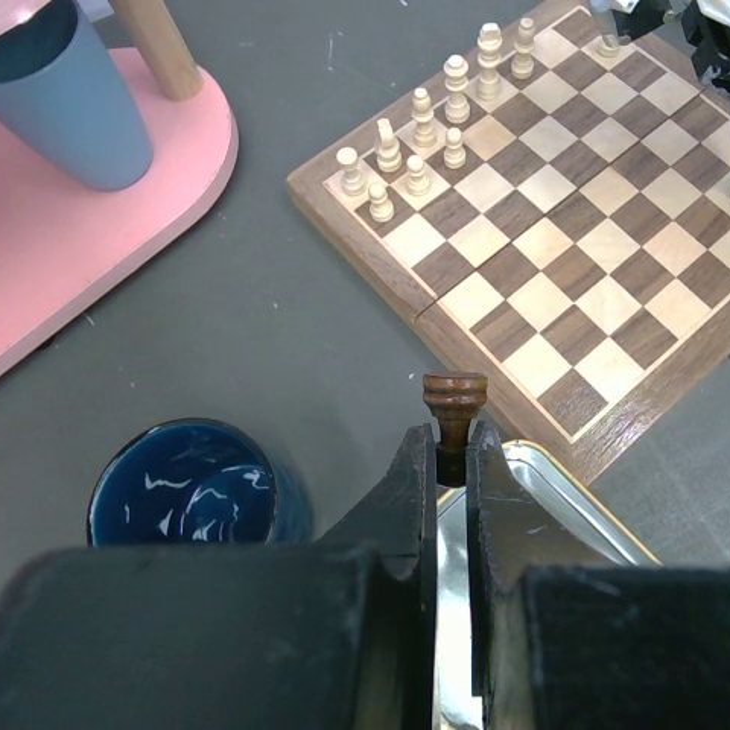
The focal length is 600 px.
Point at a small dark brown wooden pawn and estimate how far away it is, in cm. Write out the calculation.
Pixel: (453, 396)
Endpoints: (455, 373), (455, 485)
Span in pixels = 485 - 373 = 112 px
Physical span ~ 2.6 cm
Depth = focal length * physical span / span in pixels = 600 * 2.6 / 112 = 13.9 cm
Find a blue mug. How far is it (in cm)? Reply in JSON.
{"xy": [193, 479], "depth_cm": 33.0}
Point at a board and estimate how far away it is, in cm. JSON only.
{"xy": [583, 266], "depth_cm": 37.9}
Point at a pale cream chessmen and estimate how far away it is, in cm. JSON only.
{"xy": [457, 67], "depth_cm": 38.0}
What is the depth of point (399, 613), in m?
0.05
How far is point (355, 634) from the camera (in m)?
0.04
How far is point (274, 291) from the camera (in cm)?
40.6
